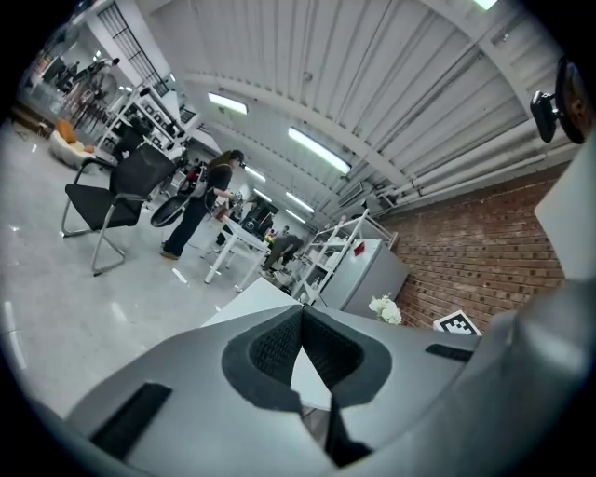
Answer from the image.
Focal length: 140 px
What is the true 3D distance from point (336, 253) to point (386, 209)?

52in

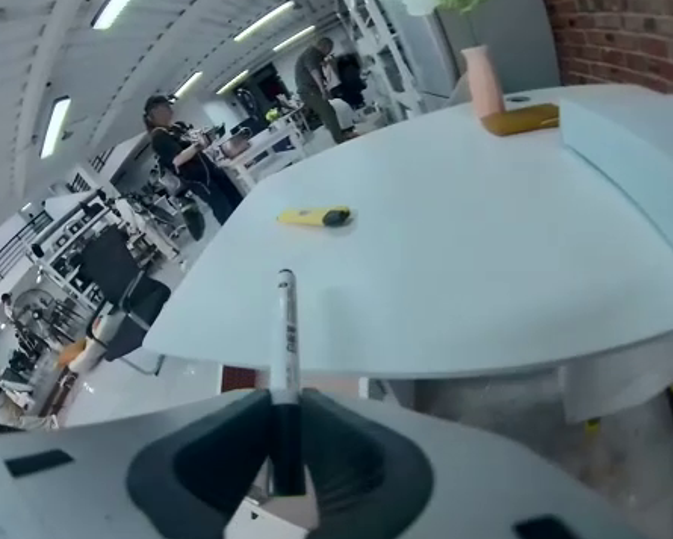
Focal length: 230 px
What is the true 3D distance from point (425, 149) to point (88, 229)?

186in

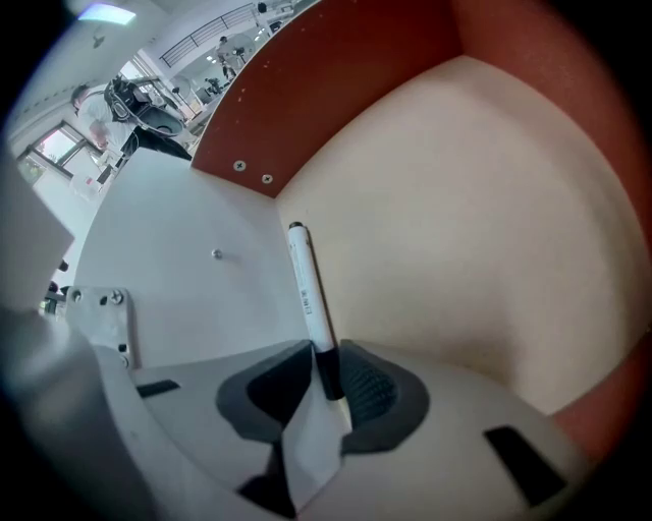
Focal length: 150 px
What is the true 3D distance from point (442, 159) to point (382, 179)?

2in

